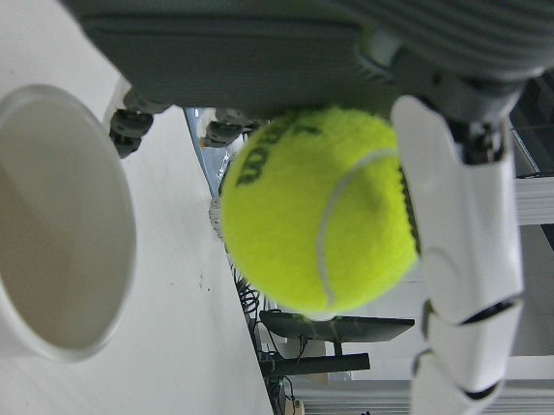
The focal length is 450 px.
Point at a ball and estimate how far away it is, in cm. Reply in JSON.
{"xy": [316, 226], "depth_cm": 10.4}
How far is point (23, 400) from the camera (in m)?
0.256
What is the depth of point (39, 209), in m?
0.192
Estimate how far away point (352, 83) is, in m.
0.091
